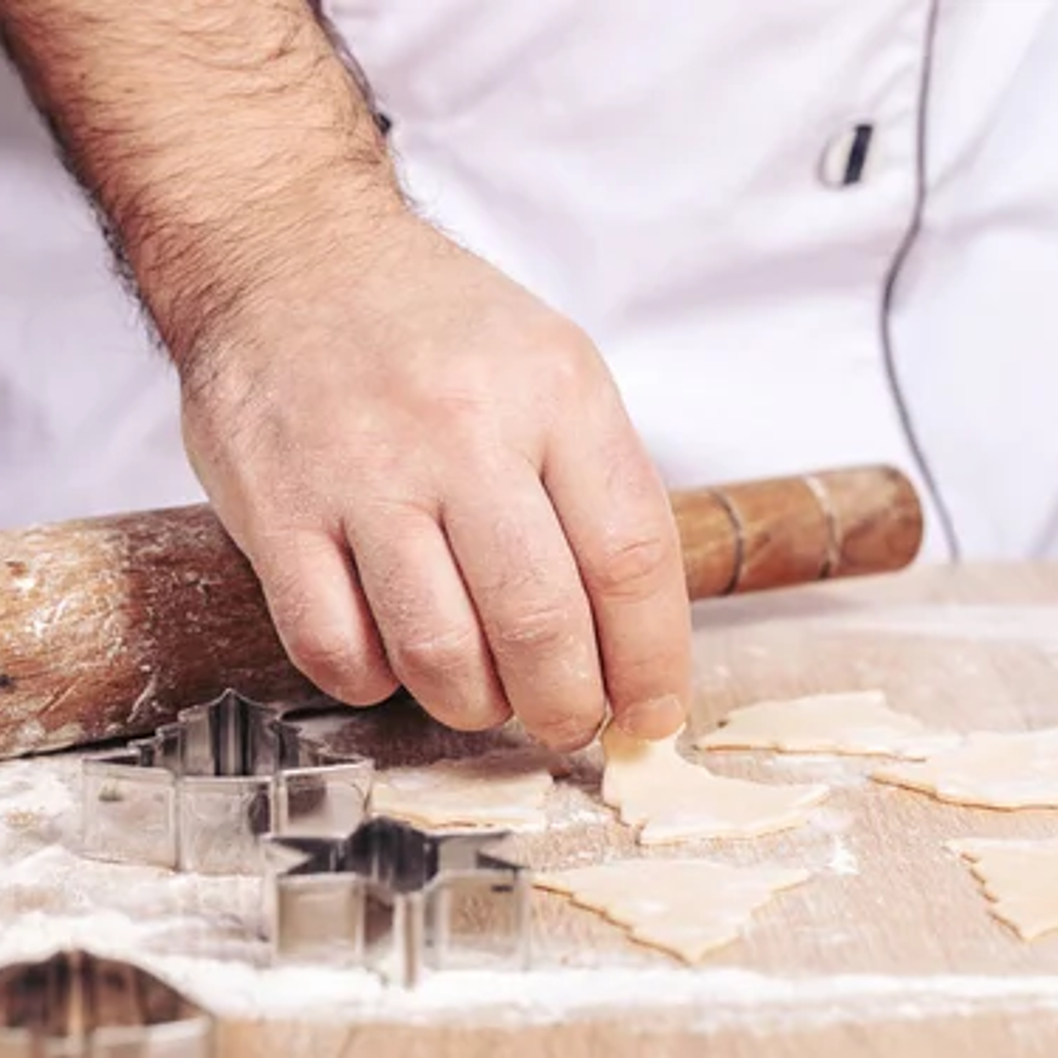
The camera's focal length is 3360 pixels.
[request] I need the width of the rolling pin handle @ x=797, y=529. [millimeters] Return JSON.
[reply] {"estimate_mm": 29}
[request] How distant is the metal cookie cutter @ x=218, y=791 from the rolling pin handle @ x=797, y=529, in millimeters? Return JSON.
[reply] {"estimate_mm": 264}
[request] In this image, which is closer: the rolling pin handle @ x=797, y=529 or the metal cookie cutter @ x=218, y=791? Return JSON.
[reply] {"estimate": "metal cookie cutter"}
